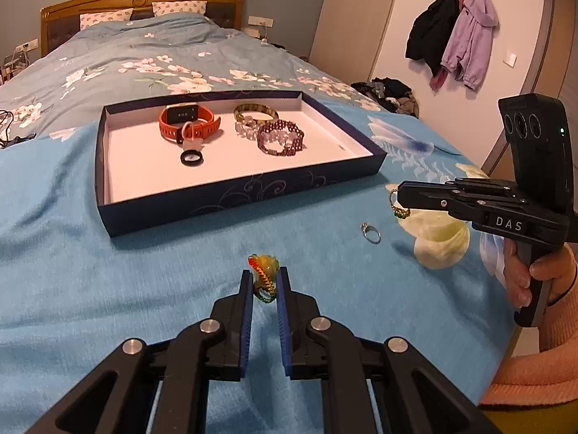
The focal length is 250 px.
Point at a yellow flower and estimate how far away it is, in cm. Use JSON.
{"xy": [263, 269], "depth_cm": 12.4}
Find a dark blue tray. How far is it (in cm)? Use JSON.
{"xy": [244, 195], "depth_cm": 20.2}
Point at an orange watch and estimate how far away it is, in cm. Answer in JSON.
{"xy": [168, 131], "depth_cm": 25.1}
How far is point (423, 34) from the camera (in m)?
1.095
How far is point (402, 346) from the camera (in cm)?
6.3
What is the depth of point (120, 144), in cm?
24.2
